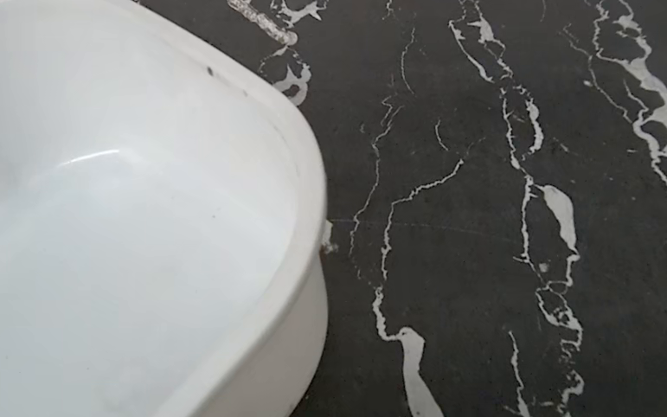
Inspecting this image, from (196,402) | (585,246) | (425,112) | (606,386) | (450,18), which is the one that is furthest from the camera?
(450,18)

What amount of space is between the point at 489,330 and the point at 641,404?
4.8 centimetres

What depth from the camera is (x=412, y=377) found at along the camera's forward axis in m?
0.175

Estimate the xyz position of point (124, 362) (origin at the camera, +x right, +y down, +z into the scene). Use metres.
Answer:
(-0.062, 0.044, 0.193)

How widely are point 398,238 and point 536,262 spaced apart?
0.049m

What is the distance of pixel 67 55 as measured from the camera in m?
0.217

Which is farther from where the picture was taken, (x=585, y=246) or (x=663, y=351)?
(x=585, y=246)

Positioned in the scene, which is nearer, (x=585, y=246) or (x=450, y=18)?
(x=585, y=246)

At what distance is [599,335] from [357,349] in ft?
0.247

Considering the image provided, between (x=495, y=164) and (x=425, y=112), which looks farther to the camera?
(x=425, y=112)

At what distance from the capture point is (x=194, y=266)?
21.1 centimetres

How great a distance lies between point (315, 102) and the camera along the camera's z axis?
250 millimetres

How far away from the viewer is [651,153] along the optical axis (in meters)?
0.205

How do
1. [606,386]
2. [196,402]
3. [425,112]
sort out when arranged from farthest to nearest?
[425,112], [606,386], [196,402]

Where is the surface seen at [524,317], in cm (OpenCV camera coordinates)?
(6.2, 3.2, 17.8)

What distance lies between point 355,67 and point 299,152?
0.130m

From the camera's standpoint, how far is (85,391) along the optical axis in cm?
19.0

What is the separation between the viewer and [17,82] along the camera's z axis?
0.223m

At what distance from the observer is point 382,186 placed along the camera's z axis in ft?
0.718

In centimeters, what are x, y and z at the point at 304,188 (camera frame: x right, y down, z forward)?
(-0.6, -0.4, 13.4)

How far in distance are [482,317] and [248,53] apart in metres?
0.162

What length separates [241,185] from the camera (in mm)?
216

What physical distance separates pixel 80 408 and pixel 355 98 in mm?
142
